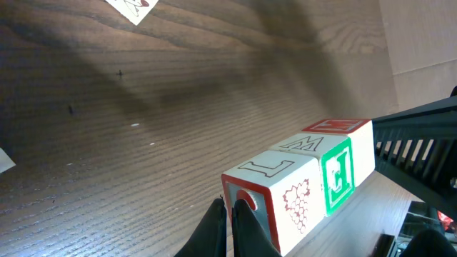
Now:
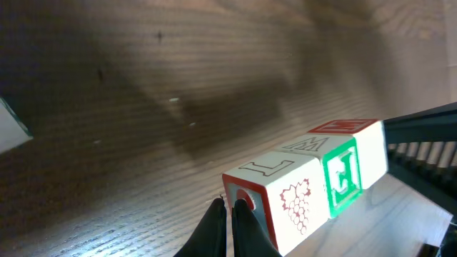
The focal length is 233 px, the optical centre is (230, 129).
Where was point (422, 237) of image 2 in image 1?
[379, 228]
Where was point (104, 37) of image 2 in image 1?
[73, 79]
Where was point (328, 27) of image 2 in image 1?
[273, 52]
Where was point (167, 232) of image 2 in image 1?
[134, 236]
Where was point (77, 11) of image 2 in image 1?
[49, 61]
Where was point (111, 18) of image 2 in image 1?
[78, 64]
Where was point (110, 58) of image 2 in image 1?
[78, 96]
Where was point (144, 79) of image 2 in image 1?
[108, 110]
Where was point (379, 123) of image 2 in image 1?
moved
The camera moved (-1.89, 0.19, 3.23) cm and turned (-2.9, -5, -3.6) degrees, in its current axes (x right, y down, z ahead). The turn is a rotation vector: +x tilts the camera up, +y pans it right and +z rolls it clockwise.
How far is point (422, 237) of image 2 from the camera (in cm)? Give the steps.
Same point in image 1: (379, 228)
Lens distortion: small
With the camera's turn undone = (379, 228) rotated by (2.9, 5, 3.6) degrees = (399, 230)
Parallax in x = 399 - 422 = -23 px
Pixels from centre = 399 - 230 = 169 px
Depth = (focal length * move right - pixels from centre * move ahead) / parallax = (233 * (-1.89) - 169 * 3.23) / (-23) = (-440.37 - 545.87) / (-23) = -986.24 / (-23) = 42.9 cm
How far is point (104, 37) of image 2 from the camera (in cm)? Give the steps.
Same point in image 1: (73, 79)
Lens distortion: small
With the camera's turn undone = (73, 79) rotated by (2.9, 5, 3.6) degrees = (103, 61)
Parallax in y = 61 - 37 = 24 px
Pixels from centre = 61 - 129 = -68 px
Depth = (focal length * move down - pixels from centre * move ahead) / parallax = (233 * 0.19 - (-68) * 3.23) / 24 = (44.27 - (-219.64)) / 24 = 263.91 / 24 = 11.0 cm
